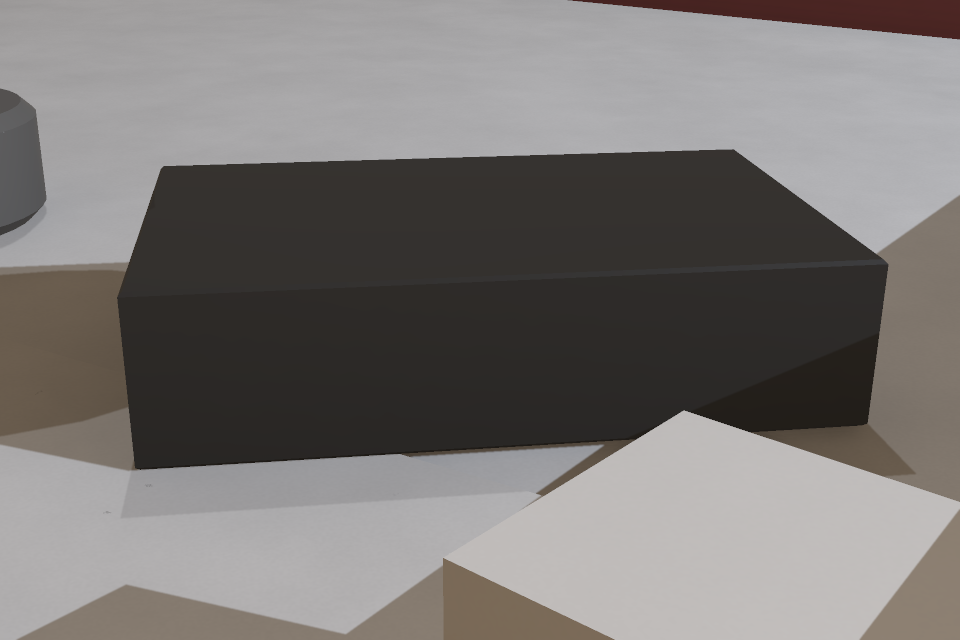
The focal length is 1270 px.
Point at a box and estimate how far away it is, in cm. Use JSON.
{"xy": [485, 306], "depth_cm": 23.6}
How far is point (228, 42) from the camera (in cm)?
70.0
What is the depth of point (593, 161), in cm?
31.4
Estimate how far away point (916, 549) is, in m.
0.130
